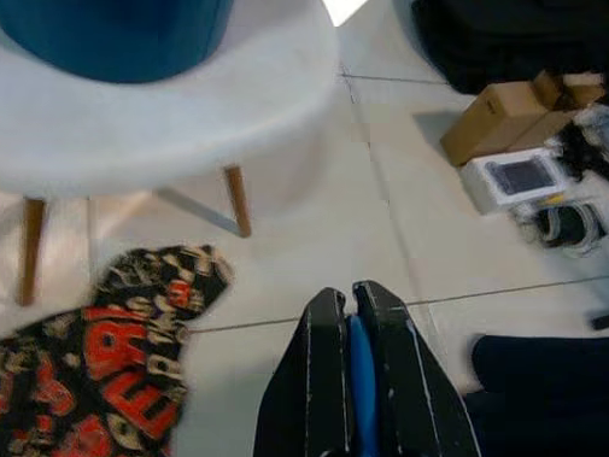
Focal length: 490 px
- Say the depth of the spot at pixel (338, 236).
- 0.930 meters
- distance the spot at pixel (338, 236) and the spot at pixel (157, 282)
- 0.348 meters
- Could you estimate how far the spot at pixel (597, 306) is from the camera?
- 1.054 meters
